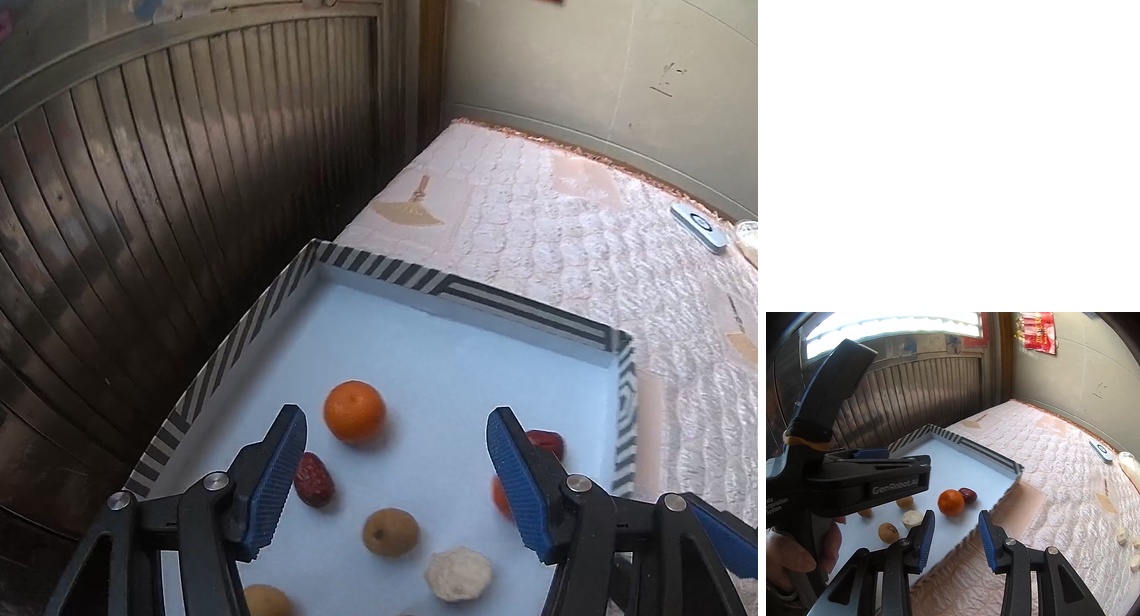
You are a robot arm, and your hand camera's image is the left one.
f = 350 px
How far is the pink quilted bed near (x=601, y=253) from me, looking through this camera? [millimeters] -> ~294 millimeters.
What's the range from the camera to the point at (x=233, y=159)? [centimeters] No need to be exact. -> ~30 centimeters.
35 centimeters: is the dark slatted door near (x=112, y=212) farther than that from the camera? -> No.
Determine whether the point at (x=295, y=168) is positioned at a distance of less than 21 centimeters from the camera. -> No.
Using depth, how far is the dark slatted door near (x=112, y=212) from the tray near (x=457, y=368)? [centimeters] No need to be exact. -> ~27 centimeters.
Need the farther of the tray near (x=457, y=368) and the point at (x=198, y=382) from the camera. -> The tray near (x=457, y=368).
